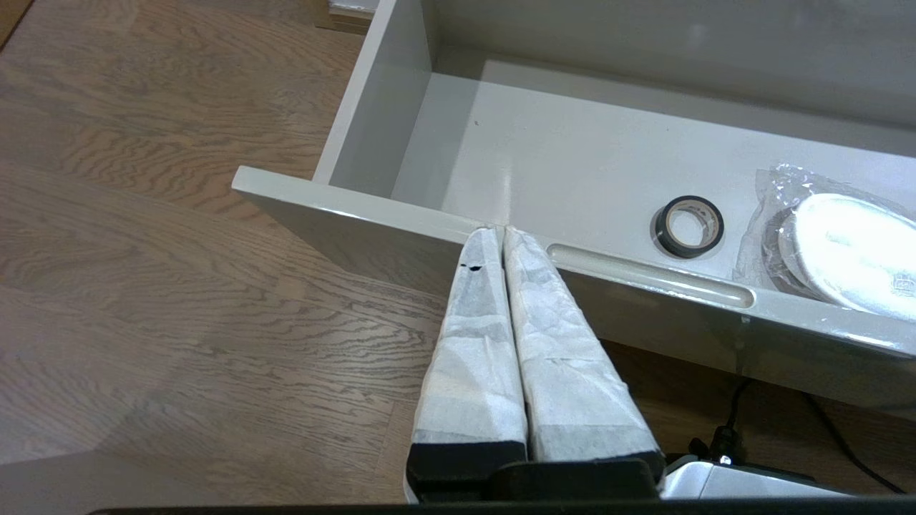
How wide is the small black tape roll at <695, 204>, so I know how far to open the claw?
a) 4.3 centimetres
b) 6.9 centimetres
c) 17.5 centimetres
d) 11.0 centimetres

b

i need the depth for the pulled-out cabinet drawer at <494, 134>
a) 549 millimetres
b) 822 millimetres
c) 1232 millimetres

a

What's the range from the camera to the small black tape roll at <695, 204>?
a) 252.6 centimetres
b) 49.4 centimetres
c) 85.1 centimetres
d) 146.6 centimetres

b

